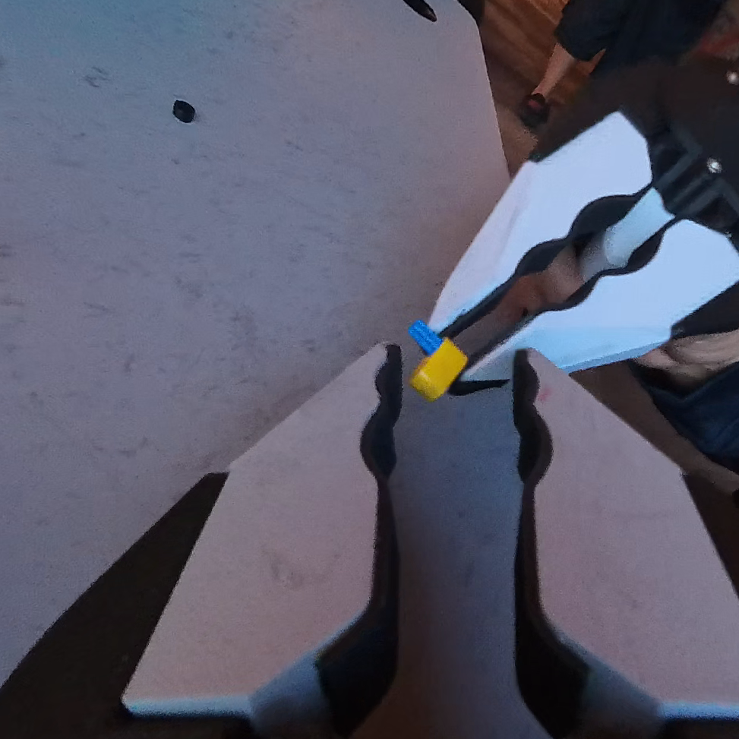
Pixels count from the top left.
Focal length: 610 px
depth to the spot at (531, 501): 0.09 metres
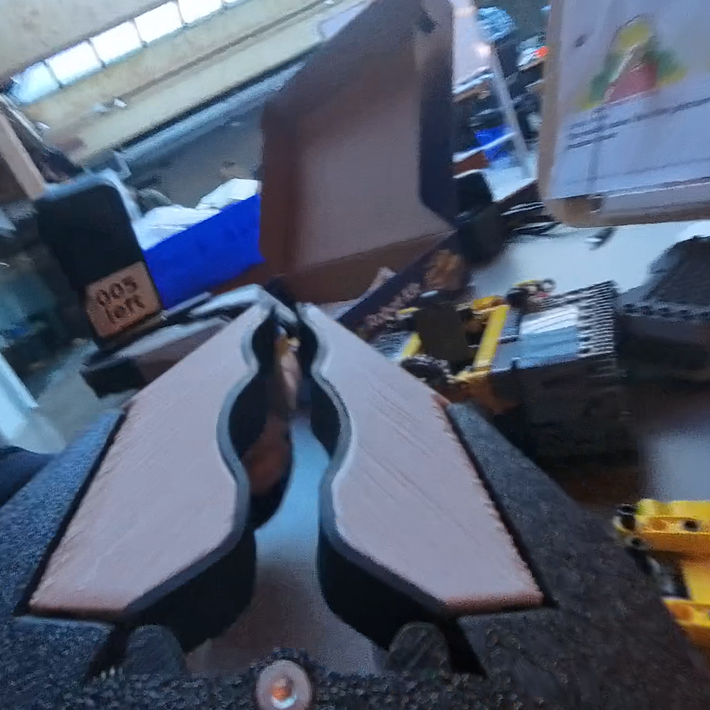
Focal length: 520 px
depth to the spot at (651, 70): 0.34 metres
